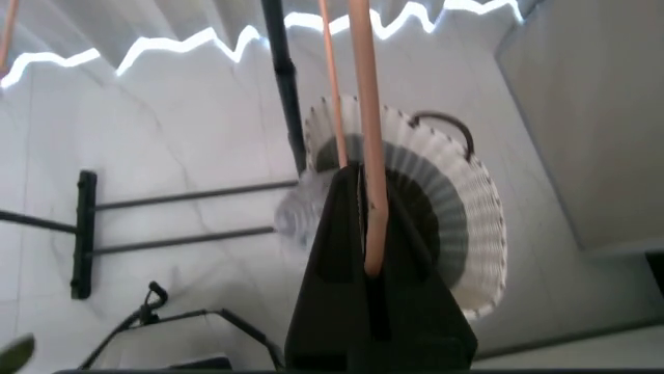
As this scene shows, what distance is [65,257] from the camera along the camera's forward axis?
3.387 ft

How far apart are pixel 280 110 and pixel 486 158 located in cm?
73.7

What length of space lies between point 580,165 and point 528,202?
0.18 metres

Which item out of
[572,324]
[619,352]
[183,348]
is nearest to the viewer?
[183,348]

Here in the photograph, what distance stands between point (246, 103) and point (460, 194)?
2.581ft

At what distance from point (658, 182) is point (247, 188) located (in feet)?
3.73

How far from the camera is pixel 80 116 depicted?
1.16 metres

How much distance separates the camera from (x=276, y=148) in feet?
3.76

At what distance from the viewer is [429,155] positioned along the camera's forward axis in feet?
2.56

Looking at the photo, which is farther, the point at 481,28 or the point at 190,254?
the point at 481,28

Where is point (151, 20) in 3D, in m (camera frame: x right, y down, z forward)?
(-0.597, -0.561, 1.111)

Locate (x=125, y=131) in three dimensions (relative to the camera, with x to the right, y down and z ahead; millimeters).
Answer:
(-706, -193, 1146)

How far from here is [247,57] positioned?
1226 millimetres

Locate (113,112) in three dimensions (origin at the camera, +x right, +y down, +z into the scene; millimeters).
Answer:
(-757, -261, 1161)

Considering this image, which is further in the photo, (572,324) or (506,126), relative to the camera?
(506,126)

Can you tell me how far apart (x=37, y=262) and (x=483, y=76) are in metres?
1.64

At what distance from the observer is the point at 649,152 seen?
84.0cm

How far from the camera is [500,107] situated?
3.968 feet

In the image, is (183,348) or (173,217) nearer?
(183,348)

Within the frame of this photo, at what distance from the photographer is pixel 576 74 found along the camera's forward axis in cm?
99.8

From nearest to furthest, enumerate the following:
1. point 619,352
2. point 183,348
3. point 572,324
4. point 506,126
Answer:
point 183,348, point 619,352, point 572,324, point 506,126

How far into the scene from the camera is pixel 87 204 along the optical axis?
1.06 metres

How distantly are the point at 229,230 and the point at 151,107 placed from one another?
52.7cm
